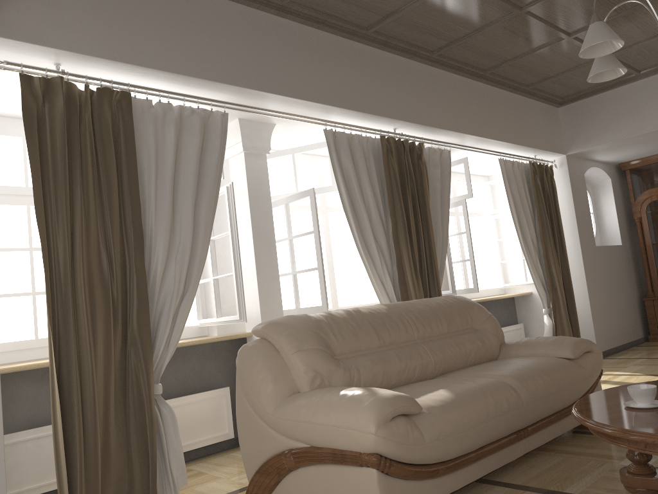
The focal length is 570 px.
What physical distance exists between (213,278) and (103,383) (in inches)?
48.9

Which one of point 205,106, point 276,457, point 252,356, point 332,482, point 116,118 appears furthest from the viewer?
point 205,106

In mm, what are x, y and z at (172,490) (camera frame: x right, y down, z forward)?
(-813, 1264, 2962)

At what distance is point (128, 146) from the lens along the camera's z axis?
304cm

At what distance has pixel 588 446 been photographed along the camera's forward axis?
312 centimetres

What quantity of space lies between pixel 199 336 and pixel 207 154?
4.62 ft

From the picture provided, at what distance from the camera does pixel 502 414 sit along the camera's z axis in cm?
267

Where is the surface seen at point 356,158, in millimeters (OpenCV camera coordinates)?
(210, -679, 4377)

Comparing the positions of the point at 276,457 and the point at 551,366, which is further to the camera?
the point at 551,366

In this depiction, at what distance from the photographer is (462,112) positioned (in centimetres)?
513

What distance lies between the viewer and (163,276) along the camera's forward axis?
10.5 feet

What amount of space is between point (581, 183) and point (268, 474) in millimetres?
5484

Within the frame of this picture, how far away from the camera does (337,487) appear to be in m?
2.29

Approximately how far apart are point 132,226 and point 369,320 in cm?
136

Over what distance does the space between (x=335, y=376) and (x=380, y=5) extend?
256cm

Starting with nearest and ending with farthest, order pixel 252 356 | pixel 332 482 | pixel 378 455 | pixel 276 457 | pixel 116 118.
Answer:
pixel 378 455 → pixel 332 482 → pixel 276 457 → pixel 252 356 → pixel 116 118

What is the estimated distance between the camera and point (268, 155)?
4.69 m

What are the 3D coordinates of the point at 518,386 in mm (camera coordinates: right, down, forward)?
(950, 702, 2862)

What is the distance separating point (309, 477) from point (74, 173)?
1834mm

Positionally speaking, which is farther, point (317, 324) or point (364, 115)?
point (364, 115)

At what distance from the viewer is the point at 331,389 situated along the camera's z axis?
2485 mm

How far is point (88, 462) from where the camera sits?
8.67 feet

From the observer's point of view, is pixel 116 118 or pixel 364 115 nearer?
pixel 116 118
